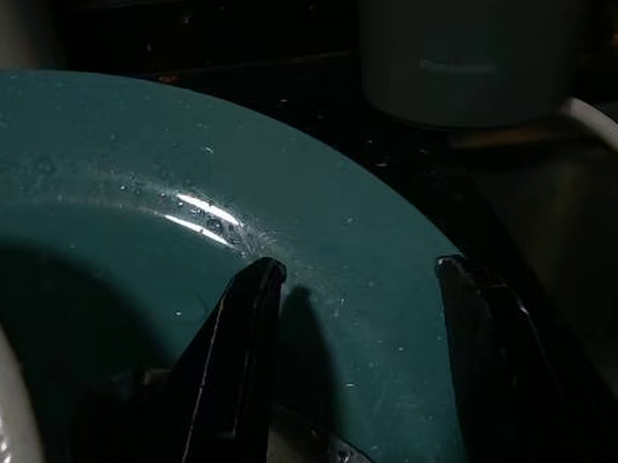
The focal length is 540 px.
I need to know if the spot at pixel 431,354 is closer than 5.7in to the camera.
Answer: yes
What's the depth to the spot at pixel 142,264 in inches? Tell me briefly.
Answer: Roughly 5.5in from the viewpoint.
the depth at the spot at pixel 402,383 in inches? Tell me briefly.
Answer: Estimated at 4.4in.
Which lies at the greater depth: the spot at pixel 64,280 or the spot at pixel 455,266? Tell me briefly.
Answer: The spot at pixel 64,280, by depth.
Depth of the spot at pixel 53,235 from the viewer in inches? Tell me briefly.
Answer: Its depth is about 5.6in.
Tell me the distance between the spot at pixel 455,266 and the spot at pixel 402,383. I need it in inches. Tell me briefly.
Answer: 1.1in
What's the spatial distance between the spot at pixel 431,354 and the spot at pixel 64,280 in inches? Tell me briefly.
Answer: That's roughly 3.6in.
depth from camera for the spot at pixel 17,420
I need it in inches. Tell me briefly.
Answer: About 2.7in.
